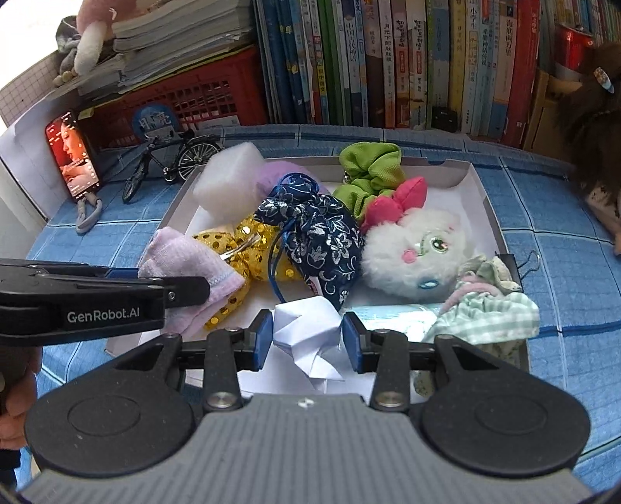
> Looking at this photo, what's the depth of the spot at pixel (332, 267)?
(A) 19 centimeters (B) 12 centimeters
(A)
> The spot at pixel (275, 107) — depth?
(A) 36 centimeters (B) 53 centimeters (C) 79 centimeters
(A)
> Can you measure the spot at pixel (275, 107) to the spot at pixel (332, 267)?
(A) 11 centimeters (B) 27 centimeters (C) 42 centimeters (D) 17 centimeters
(B)
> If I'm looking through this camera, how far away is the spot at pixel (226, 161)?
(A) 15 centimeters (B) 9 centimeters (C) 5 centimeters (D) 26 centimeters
(D)
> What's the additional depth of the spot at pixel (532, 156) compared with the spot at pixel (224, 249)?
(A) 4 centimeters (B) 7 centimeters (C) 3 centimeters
(B)
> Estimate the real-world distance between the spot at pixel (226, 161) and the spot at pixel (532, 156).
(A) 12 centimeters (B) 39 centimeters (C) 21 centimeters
(B)
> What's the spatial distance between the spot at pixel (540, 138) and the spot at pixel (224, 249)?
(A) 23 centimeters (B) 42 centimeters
(B)
